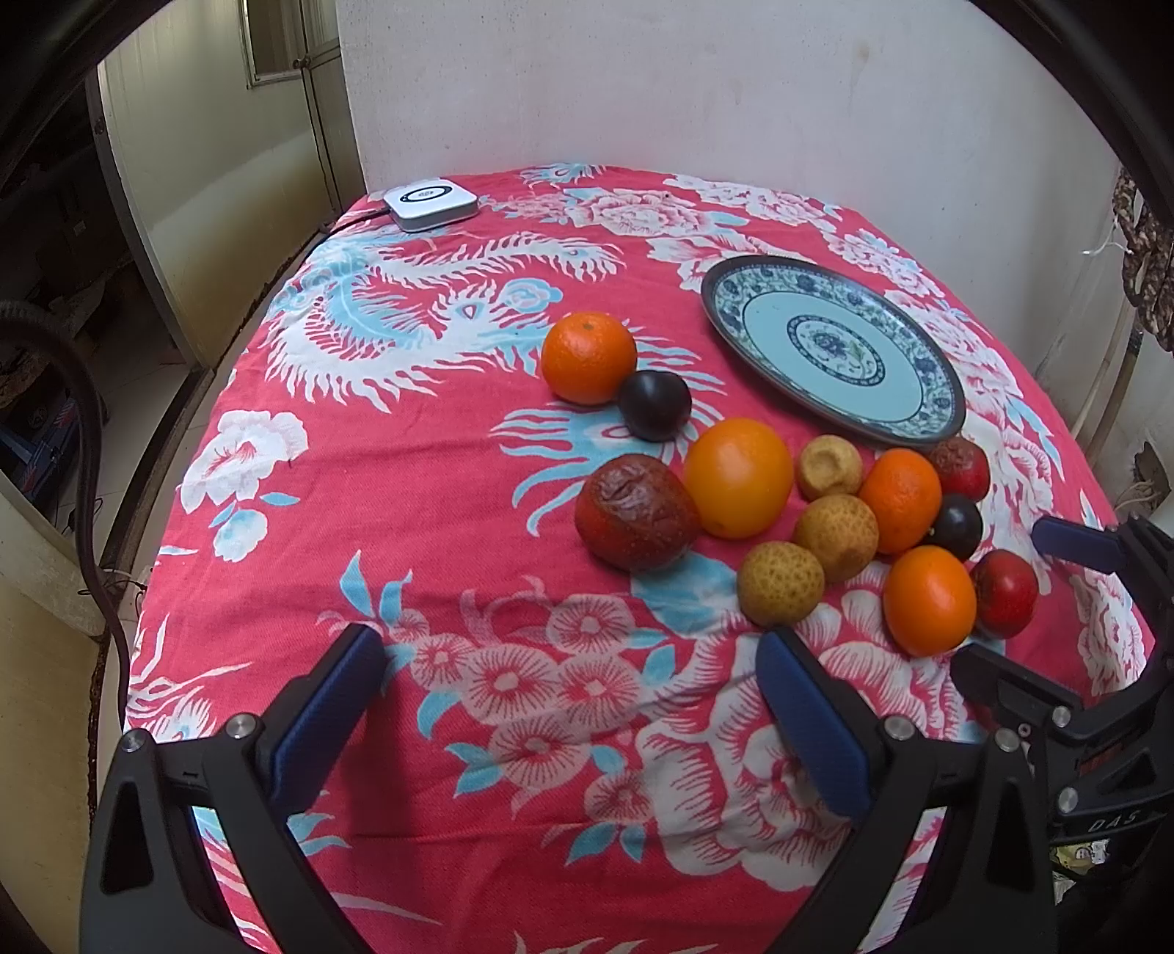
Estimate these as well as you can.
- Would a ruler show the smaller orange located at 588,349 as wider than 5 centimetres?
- No.
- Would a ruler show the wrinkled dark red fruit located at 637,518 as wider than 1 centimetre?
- Yes.
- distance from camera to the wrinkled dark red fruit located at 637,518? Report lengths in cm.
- Approximately 10.8 centimetres.
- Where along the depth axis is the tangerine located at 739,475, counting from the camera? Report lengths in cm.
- Approximately 11.5 centimetres.
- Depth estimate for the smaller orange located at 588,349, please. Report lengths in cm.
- Approximately 14.3 centimetres.
